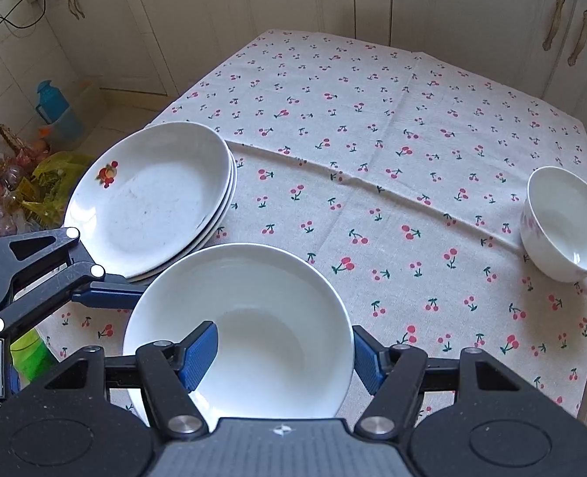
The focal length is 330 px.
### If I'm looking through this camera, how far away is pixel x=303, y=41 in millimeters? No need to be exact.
459 mm.

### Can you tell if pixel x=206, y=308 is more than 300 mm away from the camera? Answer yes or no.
no

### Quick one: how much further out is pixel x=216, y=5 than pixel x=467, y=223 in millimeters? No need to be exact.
by 480 mm

